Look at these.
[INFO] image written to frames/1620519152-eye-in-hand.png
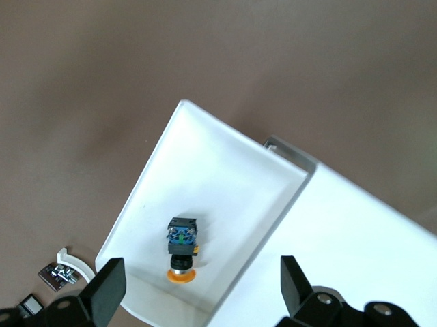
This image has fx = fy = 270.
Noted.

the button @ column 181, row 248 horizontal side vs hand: left
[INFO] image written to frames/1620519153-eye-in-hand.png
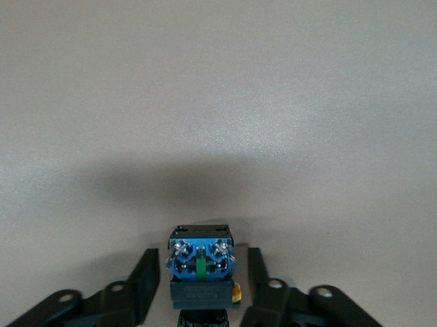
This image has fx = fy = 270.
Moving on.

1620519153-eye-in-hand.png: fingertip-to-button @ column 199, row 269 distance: 3.2 cm
